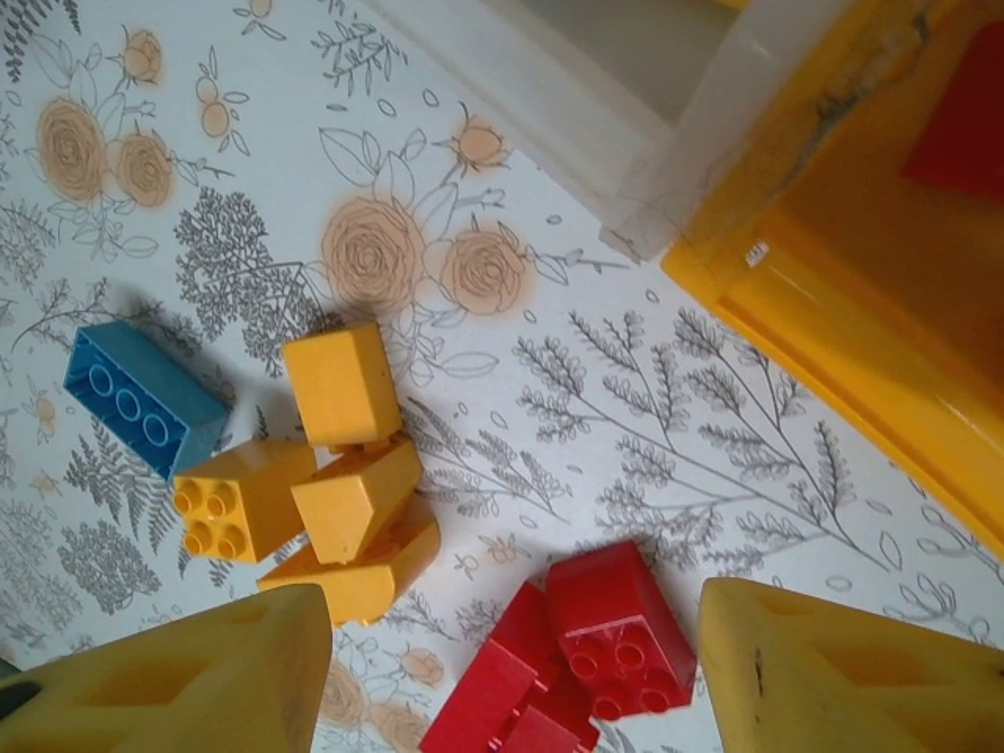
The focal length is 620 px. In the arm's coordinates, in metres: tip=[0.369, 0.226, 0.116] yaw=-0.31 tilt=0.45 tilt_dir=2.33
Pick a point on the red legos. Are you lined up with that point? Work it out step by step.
Red legos: pixel (589, 659)
Spot straight below the gripper: (640, 421)
Error right in the image ≈ -0.010 m
Error up in the image ≈ -0.071 m
Image right, in the arm's axes = (cos(yaw), sin(yaw)) = (cos(-0.31), sin(-0.31)) = (0.952, -0.305)
Image up, in the arm's axes = (-sin(yaw), cos(yaw)) = (0.305, 0.952)
Move = error right · image right + error up · image up = -0.010 · (0.952, -0.305) + (-0.071) · (0.305, 0.952) = (-0.031, -0.065) m
Target = tip + move = (0.369, 0.226) + (-0.031, -0.065) = (0.338, 0.161) m
Length of the move = √((-0.031)² + (-0.065)²) = 0.072 m
Lined up (within 0.02 m)? 0.072 ≥ 0.02, so no
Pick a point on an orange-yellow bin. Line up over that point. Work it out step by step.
Orange-yellow bin: pixel (847, 298)
Spot straight below the gripper: (640, 421)
Error right in the image ≈ 0.047 m
Error up in the image ≈ 0.043 m
Image right, in the arm's axes = (cos(yaw), sin(yaw)) = (cos(-0.31), sin(-0.31)) = (0.952, -0.305)
Image up, in the arm's axes = (-sin(yaw), cos(yaw)) = (0.305, 0.952)
Move = error right · image right + error up · image up = 0.047 · (0.952, -0.305) + 0.043 · (0.305, 0.952) = (0.058, 0.027) m
Target = tip + move = (0.369, 0.226) + (0.058, 0.027) = (0.427, 0.253) m
Length of the move = √(0.058² + 0.027²) = 0.064 m
Lined up before moving (within 0.02 m)? 0.064 ≥ 0.02, so no
